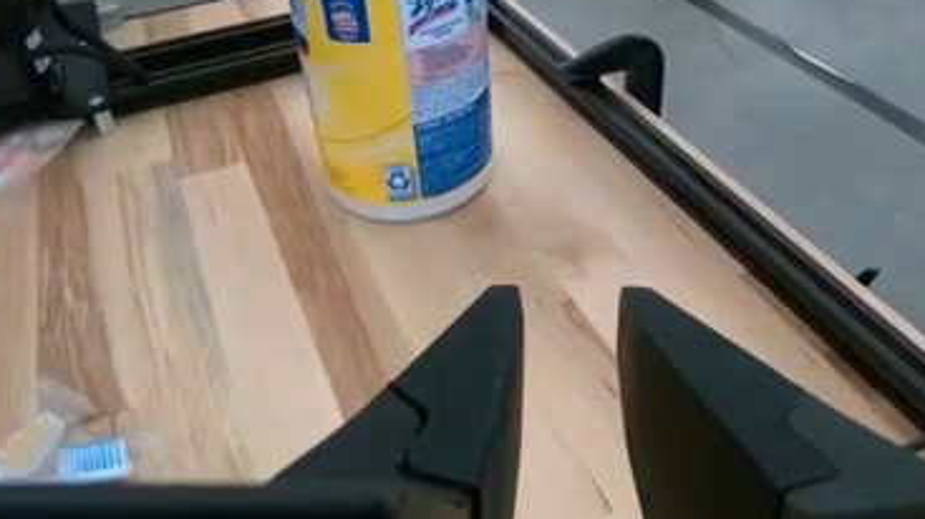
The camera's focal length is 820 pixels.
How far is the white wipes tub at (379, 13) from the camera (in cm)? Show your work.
Physical size: about 9.9 cm
Edges: (292, 18), (484, 8)
Size in the image = sqrt((484 - 292)^2 + (18 - 8)^2) = 192 px
Distance from the camera = focal length * physical size / size in the image = 820 * 9.9 / 192 = 42.3 cm
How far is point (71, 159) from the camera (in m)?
0.557
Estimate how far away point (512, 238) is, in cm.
47.1
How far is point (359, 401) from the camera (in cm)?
38.1
